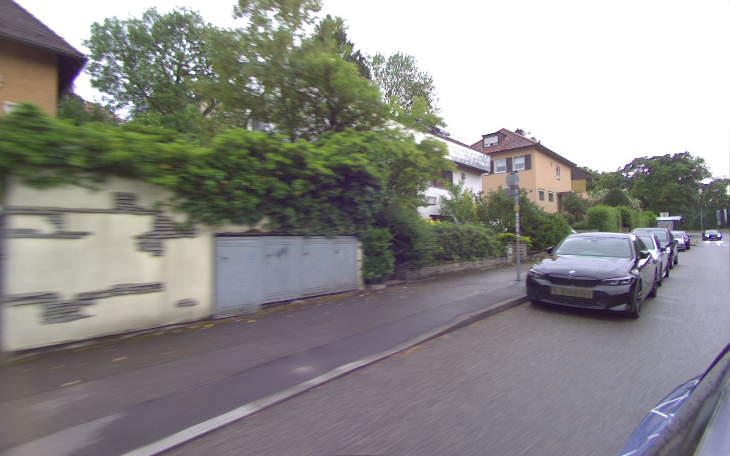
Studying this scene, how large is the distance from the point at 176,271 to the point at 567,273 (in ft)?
21.5

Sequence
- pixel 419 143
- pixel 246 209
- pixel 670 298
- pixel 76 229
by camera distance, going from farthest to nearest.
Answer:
pixel 419 143 > pixel 670 298 > pixel 246 209 > pixel 76 229

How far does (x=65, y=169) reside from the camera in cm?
466

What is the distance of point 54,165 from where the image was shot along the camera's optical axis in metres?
4.59

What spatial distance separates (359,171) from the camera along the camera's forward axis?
7770 millimetres

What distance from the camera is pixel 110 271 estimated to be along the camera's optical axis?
5003mm

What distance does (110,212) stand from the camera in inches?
199

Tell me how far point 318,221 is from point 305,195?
2.14 ft

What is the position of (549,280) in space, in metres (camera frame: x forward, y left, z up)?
(6.82, -3.42, -0.98)

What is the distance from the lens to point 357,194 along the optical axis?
8.01m

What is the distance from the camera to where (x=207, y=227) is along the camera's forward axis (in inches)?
237

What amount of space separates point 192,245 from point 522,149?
111 feet

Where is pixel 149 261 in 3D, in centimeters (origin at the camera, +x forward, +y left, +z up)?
(537, 300, -52)

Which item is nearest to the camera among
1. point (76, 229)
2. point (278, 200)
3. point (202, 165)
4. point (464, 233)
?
point (76, 229)

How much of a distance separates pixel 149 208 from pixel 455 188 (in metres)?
16.8

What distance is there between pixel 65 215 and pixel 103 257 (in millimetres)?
666

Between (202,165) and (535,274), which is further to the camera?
(535,274)

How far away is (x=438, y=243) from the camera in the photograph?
10476mm

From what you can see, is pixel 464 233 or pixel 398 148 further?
pixel 464 233

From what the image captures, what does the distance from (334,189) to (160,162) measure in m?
3.19

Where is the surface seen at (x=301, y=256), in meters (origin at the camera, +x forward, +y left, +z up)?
(7.33, 1.14, -0.62)

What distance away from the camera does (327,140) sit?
8.35 metres

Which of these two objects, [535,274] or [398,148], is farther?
[398,148]
